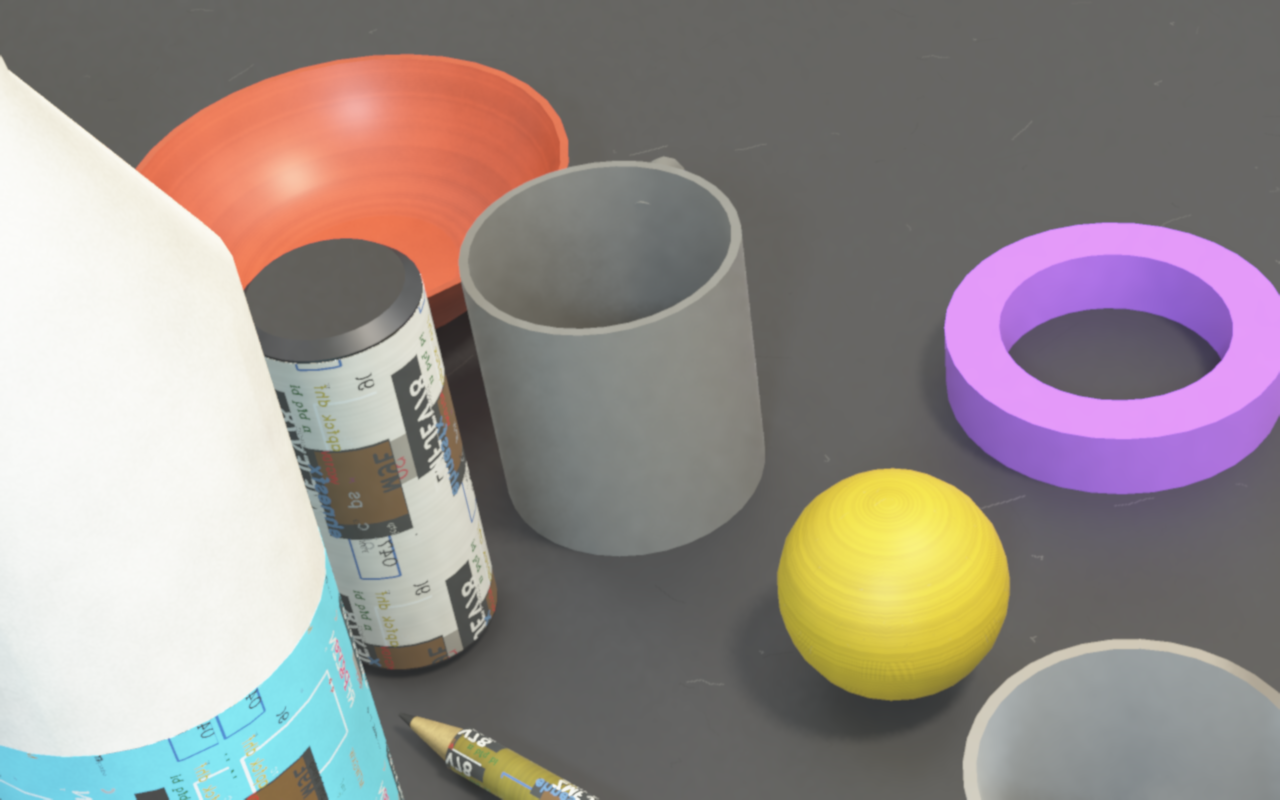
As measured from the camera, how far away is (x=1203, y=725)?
491 millimetres

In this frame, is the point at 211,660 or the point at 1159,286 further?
the point at 1159,286

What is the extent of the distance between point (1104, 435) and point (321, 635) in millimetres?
294

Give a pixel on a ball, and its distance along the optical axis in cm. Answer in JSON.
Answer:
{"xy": [893, 584], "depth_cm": 56.0}

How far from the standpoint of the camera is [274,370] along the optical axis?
555mm

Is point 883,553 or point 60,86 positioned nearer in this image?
point 883,553

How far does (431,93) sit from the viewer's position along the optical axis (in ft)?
2.685

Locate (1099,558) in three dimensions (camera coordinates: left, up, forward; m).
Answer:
(-0.143, -0.049, 0.636)

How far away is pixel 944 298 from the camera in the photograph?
740 millimetres

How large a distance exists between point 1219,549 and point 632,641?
7.24 inches

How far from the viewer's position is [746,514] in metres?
0.669

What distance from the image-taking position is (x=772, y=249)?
0.774 meters

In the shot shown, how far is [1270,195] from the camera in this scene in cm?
76.2

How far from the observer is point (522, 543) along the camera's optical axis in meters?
0.672

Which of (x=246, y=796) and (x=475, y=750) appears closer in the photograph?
(x=246, y=796)

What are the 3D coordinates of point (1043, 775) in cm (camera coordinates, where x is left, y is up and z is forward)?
(-9.9, -9.2, 50.3)

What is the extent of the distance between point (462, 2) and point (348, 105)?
137 millimetres

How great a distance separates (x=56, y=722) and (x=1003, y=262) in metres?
0.403
